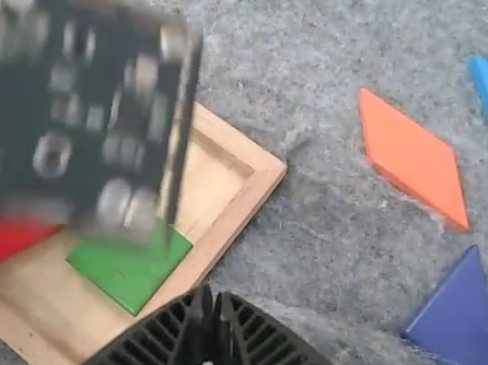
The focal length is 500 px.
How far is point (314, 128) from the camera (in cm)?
21.8
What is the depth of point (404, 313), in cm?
19.5
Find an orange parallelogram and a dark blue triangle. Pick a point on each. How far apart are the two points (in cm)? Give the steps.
Orange parallelogram: at (419, 163), depth: about 20.6 cm
Dark blue triangle: at (451, 327), depth: about 18.7 cm
Difference across the image: about 6.4 cm
Depth difference = 20.6 - 18.7 = 1.9 cm
Distance = sqrt(difference across the image^2 + depth difference^2) = sqrt(6.4^2 + 1.9^2) = 6.7 cm
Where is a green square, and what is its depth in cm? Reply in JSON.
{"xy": [127, 272], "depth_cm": 18.8}
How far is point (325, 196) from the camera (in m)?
0.209
